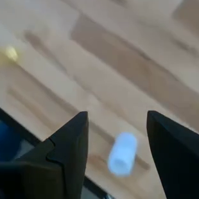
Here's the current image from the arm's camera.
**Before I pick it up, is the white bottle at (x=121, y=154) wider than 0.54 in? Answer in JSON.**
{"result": true}

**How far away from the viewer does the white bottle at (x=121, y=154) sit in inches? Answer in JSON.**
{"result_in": 10.4}

